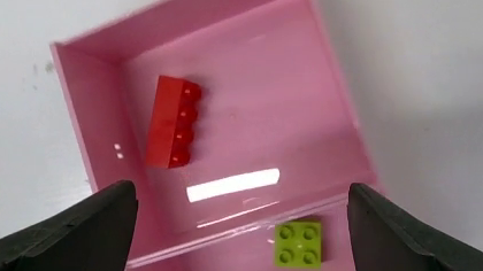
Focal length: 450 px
[request] If the image were flipped left-to-right, on which side of the green brick near <299, 235> would the red lego near <174, 115> be, right or left?
[reply] right
[request] If a reach ended at the green brick near <299, 235> instead of the red lego near <174, 115>, which way must the arm go to fix it, right or left?
[reply] left
